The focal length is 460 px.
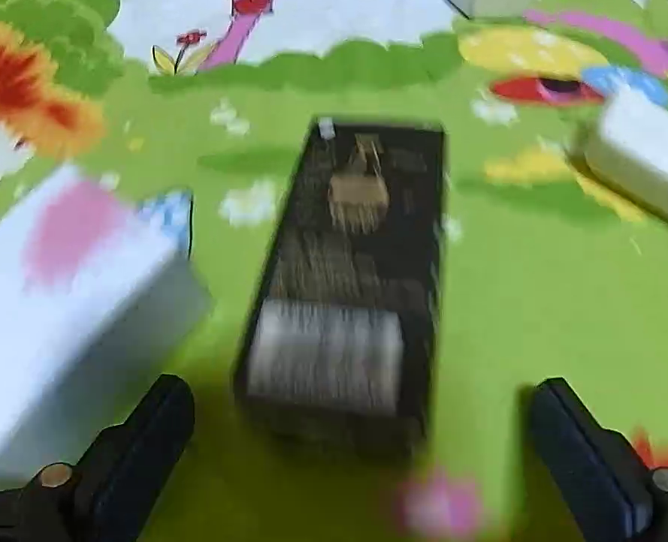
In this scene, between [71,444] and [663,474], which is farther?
[71,444]

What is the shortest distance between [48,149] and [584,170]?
232 mm

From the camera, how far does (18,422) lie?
0.087 m

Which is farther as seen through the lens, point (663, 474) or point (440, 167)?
point (440, 167)

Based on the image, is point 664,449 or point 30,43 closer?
point 664,449

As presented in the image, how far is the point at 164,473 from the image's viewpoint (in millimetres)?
93

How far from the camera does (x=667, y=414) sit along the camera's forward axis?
106 mm

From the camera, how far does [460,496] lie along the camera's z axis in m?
0.103

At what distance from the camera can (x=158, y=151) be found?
7.21 inches

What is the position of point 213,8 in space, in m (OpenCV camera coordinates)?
(-0.081, -0.169, 0.259)

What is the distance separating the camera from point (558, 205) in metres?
0.152

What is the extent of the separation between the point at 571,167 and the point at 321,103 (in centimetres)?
10.9

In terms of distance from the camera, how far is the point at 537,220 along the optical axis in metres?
0.149

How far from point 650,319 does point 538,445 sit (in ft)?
0.201

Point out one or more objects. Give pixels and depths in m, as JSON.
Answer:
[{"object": "green cartoon cloth", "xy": [555, 333], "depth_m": 0.125}, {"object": "long black box", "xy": [348, 274], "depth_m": 0.095}]

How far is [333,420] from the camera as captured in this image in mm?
82

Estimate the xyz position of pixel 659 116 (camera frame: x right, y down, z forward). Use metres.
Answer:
(0.128, -0.060, 0.142)
